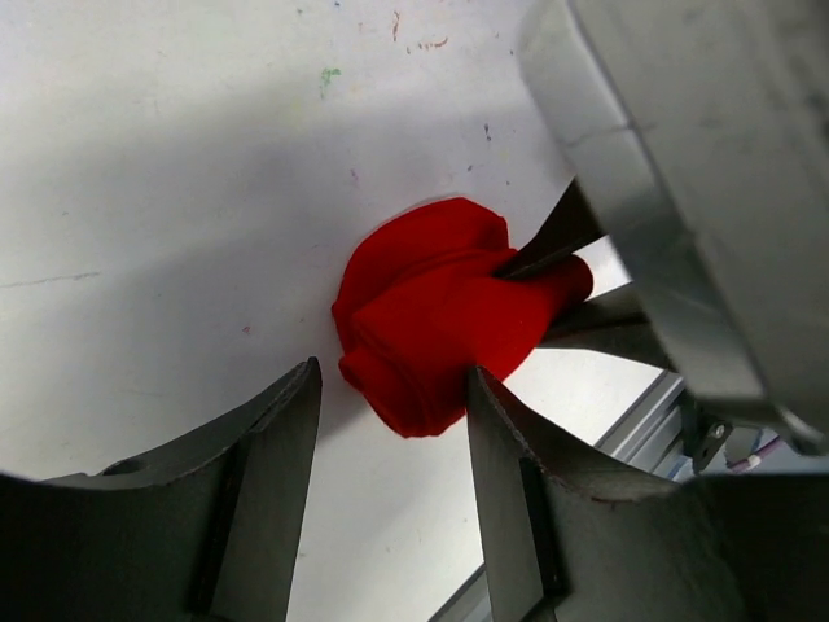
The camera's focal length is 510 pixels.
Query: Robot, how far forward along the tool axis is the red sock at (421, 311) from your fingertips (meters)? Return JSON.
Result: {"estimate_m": 0.016}
